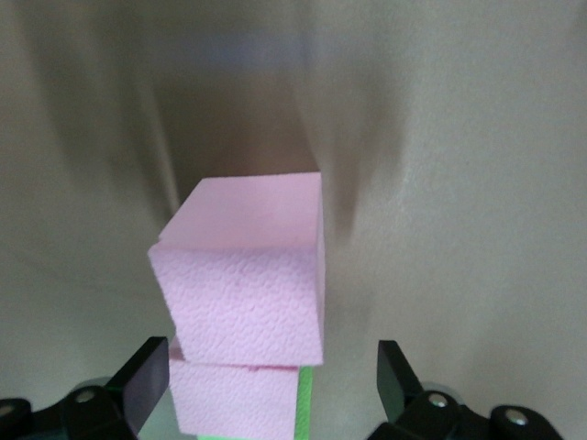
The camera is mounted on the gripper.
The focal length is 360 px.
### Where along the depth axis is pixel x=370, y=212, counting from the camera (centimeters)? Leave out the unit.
17.7

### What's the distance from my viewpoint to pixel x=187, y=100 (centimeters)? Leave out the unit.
15.6

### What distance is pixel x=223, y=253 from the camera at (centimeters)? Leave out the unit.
12.0

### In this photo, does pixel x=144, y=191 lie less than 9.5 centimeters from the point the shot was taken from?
No

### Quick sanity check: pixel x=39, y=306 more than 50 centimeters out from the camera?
No

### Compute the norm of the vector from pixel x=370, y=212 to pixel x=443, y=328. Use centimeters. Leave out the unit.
9.4

